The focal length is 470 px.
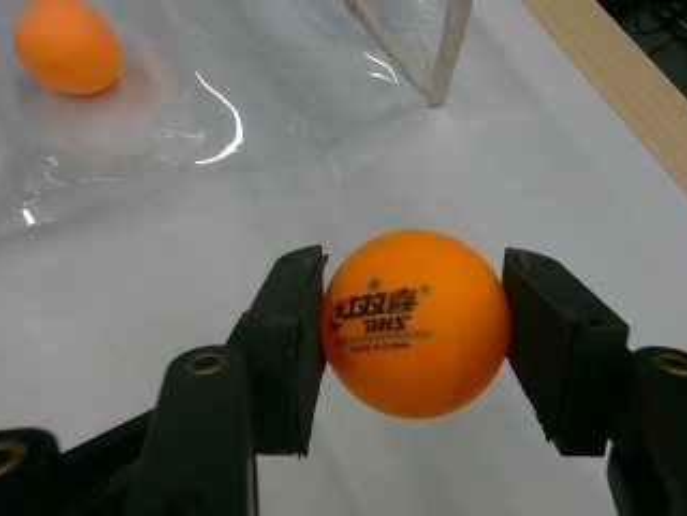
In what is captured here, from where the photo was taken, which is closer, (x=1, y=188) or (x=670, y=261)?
(x=1, y=188)

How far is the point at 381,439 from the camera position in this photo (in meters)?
0.179

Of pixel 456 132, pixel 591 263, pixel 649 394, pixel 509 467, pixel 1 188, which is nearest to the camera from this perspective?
pixel 649 394

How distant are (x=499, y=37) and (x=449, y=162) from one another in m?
0.110

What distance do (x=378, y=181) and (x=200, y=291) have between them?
0.320ft

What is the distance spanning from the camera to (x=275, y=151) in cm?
22.8

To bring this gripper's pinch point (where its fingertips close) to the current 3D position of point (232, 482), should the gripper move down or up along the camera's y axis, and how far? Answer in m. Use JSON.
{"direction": "down", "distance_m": 0.017}

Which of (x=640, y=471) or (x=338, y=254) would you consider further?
(x=338, y=254)

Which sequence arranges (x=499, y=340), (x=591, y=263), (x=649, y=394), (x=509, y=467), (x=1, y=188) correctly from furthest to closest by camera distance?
(x=591, y=263) > (x=1, y=188) > (x=509, y=467) > (x=499, y=340) > (x=649, y=394)

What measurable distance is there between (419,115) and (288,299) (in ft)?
0.650

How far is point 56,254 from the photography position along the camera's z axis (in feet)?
0.633

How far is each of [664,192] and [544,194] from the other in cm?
7.8

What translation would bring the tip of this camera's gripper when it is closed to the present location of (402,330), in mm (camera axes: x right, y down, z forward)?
(-7, 5, -36)

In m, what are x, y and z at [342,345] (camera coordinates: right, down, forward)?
(0.000, 0.016, 0.084)

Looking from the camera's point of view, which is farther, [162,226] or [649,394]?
[162,226]

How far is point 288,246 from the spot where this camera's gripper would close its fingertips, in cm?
10.5

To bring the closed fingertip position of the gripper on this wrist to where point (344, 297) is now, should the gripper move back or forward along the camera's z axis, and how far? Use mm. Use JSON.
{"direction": "back", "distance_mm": 27}

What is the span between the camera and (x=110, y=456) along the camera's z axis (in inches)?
2.57

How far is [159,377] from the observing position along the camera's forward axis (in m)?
0.179

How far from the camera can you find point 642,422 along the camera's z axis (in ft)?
0.193

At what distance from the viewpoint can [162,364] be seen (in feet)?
0.593

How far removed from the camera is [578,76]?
0.934 ft

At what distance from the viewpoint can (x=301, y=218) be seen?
21.5 centimetres

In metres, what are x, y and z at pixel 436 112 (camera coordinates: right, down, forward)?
(0.052, -0.080, 0.254)

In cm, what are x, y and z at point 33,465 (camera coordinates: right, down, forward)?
(-3.5, 2.4, 5.5)

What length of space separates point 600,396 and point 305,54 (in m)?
0.238

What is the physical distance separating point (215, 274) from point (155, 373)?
0.044m
